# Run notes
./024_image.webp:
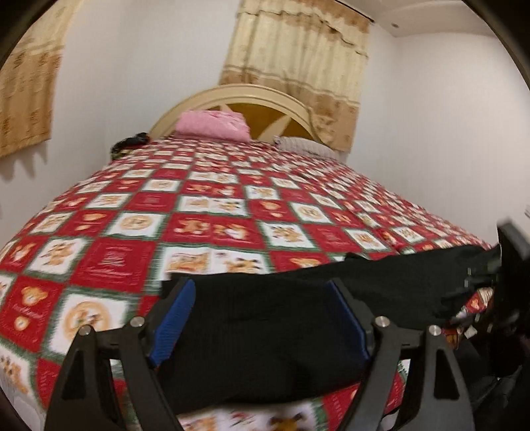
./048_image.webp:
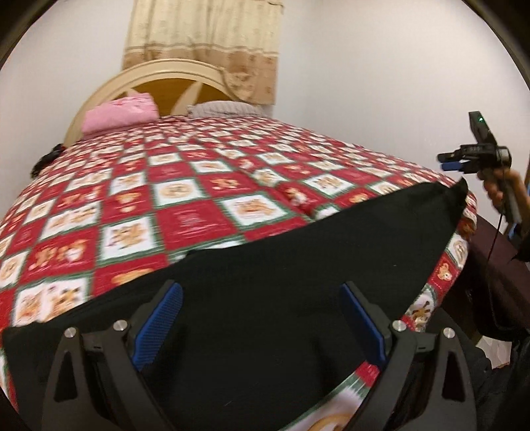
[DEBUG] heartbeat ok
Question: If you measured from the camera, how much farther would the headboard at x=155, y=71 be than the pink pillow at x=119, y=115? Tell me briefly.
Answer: 0.203 metres.

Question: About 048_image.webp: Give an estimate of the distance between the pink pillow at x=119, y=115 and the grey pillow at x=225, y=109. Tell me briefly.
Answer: About 0.827 metres apart.

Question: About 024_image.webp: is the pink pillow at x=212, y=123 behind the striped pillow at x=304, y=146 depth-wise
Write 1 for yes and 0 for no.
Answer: 0

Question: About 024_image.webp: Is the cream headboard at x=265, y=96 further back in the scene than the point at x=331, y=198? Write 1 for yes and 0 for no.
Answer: 1

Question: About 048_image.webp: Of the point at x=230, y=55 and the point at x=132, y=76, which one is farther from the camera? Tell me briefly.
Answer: It would be the point at x=230, y=55.

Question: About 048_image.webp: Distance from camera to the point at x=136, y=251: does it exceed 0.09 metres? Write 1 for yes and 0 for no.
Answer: 1

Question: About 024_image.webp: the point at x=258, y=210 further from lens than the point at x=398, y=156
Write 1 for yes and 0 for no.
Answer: 0

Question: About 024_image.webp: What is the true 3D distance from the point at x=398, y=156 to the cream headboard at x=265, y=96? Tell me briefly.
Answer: Straight line: 1.550 metres.

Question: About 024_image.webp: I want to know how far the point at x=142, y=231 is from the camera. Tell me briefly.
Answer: Estimated at 0.267 metres.

